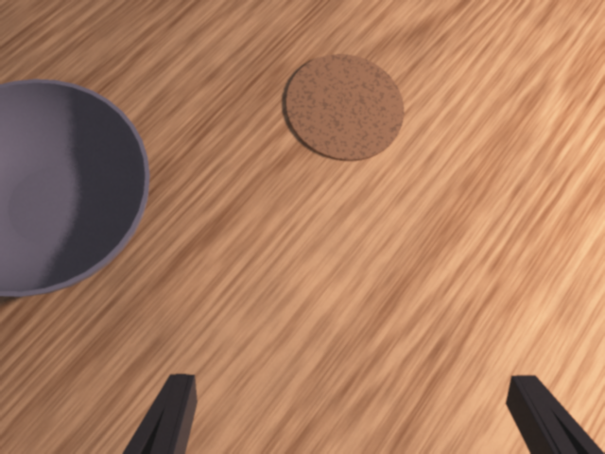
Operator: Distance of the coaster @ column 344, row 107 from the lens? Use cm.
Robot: 45.7 centimetres
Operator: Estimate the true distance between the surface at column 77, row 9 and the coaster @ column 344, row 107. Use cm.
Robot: 24.4 centimetres
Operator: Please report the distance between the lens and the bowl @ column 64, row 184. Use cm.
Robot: 40.9 centimetres
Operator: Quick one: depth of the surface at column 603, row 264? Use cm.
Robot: 44.2 centimetres
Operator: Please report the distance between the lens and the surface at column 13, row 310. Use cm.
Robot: 38.0 centimetres
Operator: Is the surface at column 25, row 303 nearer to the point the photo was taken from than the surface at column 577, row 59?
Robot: Yep
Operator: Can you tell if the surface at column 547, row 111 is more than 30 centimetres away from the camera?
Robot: Yep
